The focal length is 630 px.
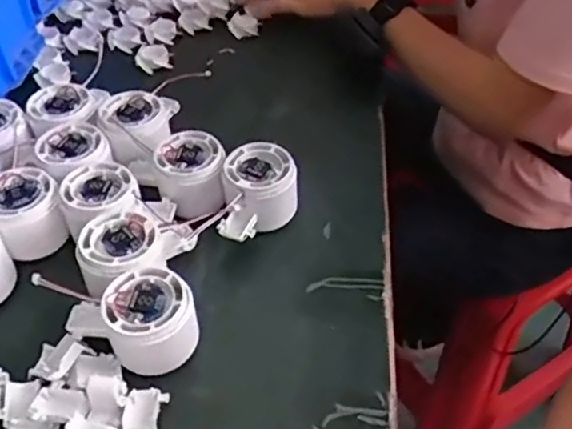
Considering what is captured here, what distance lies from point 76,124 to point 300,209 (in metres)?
0.203

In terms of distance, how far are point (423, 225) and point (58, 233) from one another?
0.466 meters

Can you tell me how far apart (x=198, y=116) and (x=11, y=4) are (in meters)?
0.226

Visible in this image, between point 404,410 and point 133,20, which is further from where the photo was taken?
point 404,410

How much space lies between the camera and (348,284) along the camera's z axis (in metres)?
0.480

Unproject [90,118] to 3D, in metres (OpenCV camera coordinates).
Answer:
(-0.167, -0.082, 0.549)

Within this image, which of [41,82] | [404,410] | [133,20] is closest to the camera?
[41,82]

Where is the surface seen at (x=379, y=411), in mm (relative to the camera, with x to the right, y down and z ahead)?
(61, 128, 407)

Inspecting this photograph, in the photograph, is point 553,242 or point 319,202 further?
point 553,242

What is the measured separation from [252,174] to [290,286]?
9.3 centimetres

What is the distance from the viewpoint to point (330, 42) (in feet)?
2.259

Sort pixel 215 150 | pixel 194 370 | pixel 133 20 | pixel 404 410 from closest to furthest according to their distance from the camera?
pixel 194 370
pixel 215 150
pixel 133 20
pixel 404 410

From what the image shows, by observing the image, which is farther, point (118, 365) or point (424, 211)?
point (424, 211)

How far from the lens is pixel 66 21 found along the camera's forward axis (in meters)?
0.761

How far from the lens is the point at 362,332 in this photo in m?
0.449

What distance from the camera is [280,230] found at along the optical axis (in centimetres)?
51.9

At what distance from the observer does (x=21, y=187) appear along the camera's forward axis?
1.623ft

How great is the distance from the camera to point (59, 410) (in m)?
0.400

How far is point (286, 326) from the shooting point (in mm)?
459

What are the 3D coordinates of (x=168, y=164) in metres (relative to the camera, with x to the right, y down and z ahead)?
(-0.093, -0.039, 0.504)

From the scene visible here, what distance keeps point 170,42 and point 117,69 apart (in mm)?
71

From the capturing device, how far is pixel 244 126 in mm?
611

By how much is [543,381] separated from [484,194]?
0.453 metres
